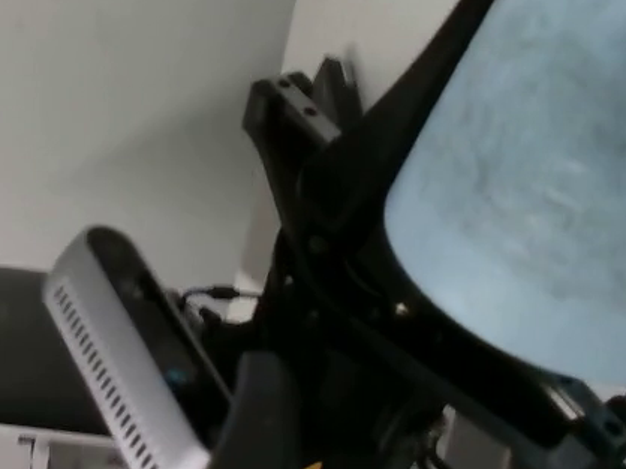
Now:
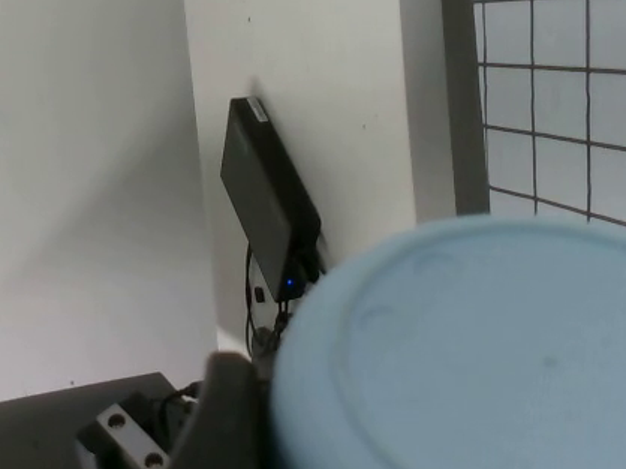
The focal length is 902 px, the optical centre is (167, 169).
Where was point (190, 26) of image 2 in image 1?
out of view
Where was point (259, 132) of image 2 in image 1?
[341, 94]
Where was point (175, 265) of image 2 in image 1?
[210, 217]
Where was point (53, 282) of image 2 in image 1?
[97, 194]
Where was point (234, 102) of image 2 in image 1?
[326, 64]
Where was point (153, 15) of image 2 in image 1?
out of view
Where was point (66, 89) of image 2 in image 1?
[167, 23]
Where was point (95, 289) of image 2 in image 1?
[131, 214]
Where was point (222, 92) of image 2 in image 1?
[313, 59]
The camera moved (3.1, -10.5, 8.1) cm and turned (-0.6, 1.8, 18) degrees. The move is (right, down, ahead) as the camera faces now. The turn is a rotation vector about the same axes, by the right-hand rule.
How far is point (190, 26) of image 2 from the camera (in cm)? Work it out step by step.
In image 1: out of view, so can't triangulate
Estimated depth ≈ 115.1 cm
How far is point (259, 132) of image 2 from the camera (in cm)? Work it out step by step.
In image 1: (341, 94)
Lens distortion: small
With the camera's turn undone = (341, 94) rotated by (0.6, -1.8, -18) degrees = (279, 40)
Parallax in y = 40 - 132 = -92 px
Pixels from centre = 40 - 169 = -129 px
Depth = (focal length × move down - pixels from centre × move ahead) / parallax = (902 × (-10.5) - (-129) × 8.1) / (-92) = (-9471 - (-1044.9)) / (-92) = -8426.1 / (-92) = 91.6 cm
